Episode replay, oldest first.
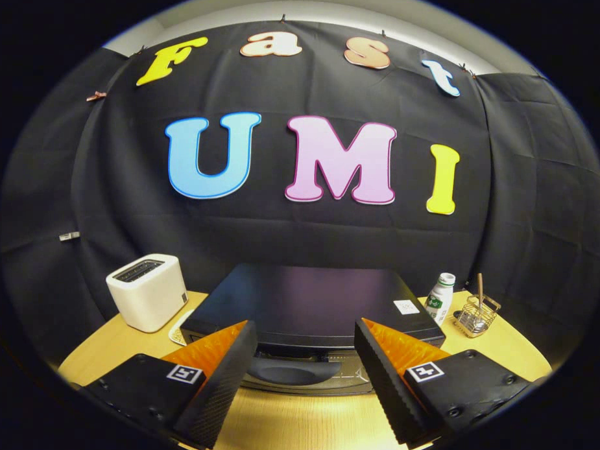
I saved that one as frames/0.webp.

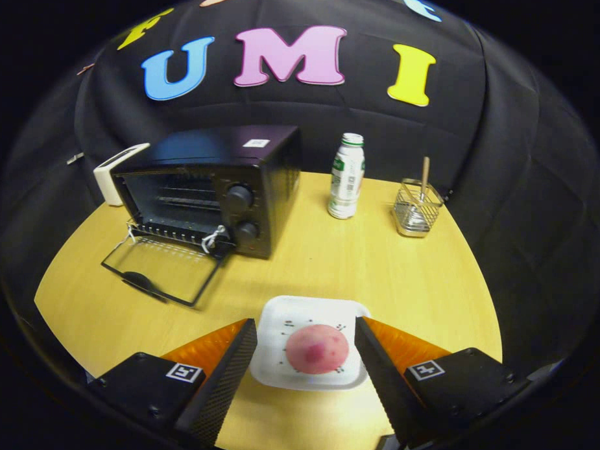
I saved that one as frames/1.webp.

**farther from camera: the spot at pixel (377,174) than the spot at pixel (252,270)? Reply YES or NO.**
YES.

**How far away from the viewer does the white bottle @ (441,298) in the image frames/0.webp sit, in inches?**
13.8

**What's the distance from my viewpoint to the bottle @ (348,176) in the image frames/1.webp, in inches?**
15.8

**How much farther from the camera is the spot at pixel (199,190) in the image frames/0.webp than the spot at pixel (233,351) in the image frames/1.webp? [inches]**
20.9

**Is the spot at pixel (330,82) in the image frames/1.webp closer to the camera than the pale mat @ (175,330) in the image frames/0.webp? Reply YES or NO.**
NO.

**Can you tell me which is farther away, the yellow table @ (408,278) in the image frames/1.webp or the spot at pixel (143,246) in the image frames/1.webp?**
spot at pixel (143,246) in the image frames/1.webp

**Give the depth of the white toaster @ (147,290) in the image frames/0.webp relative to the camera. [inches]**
14.0

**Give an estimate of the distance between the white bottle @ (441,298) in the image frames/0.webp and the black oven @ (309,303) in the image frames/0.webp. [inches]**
11.8

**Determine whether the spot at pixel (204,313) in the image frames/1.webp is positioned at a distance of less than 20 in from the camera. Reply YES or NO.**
YES.

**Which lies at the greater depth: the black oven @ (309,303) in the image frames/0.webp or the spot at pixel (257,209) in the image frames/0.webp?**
spot at pixel (257,209) in the image frames/0.webp

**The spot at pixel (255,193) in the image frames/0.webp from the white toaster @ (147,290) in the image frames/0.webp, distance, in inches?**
17.3

